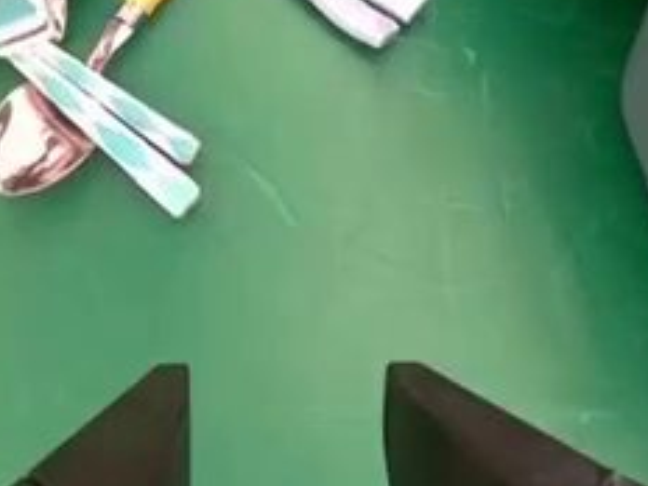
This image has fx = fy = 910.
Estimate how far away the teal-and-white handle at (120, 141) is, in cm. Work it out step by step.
Real size ≈ 9.5 cm
Edges: (21, 45), (190, 208)
Size in pixels = √((190 - 21)² + (208 - 45)²) = 235 px
Distance = focal length · real size / size in pixels = 910 · 9.5 / 235 = 36.8 cm
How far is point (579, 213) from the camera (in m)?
0.333
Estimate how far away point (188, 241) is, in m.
0.346
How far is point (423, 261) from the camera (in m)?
0.334
